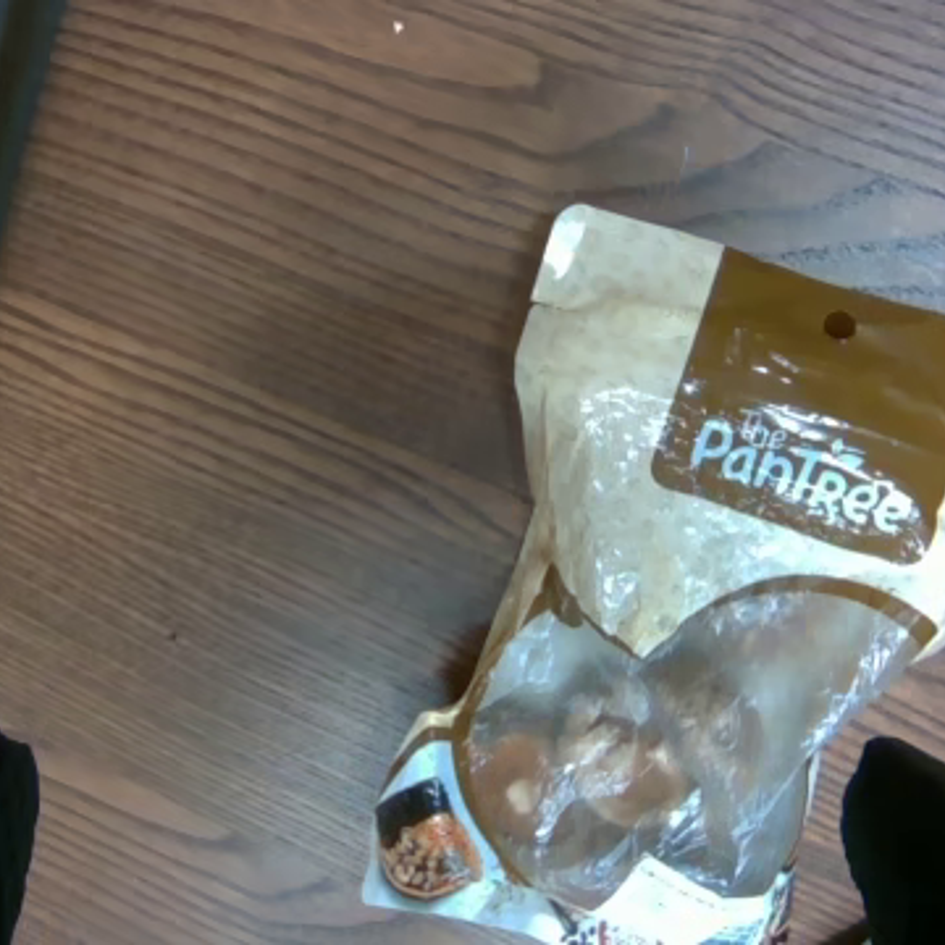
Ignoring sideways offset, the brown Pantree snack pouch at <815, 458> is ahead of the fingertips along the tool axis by 0.122m.
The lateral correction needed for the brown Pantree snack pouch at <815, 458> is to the right.
